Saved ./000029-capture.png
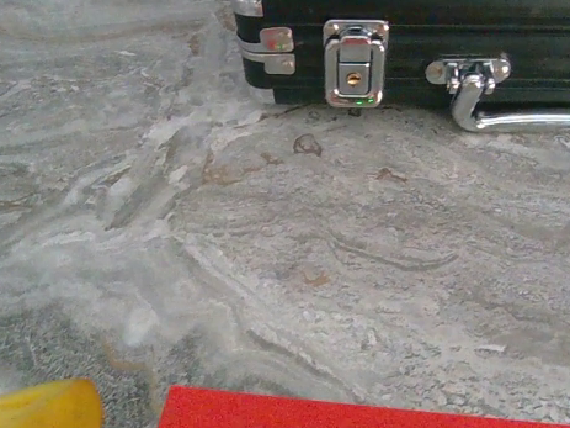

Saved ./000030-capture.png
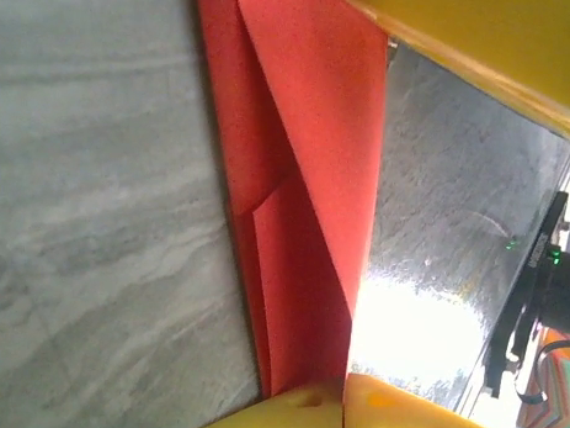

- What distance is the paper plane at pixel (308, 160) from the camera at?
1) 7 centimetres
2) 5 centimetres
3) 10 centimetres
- 1
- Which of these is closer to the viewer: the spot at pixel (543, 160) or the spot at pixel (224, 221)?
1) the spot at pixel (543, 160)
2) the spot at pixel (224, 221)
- 2
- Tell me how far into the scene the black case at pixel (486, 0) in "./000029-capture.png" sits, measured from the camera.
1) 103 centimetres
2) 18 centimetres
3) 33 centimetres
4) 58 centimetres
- 2
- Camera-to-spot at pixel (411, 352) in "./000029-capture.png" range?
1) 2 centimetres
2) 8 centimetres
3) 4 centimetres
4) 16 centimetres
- 4
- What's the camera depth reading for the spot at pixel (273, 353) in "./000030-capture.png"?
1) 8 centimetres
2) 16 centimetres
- 1
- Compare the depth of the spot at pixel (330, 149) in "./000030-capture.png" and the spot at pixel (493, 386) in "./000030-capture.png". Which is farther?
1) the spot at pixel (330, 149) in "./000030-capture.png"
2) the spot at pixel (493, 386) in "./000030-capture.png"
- 2
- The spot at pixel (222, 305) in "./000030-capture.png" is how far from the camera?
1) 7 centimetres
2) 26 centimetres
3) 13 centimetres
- 1
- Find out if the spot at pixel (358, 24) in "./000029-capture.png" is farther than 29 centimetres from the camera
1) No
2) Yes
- 1
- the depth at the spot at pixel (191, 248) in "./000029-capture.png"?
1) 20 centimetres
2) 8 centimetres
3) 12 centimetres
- 1
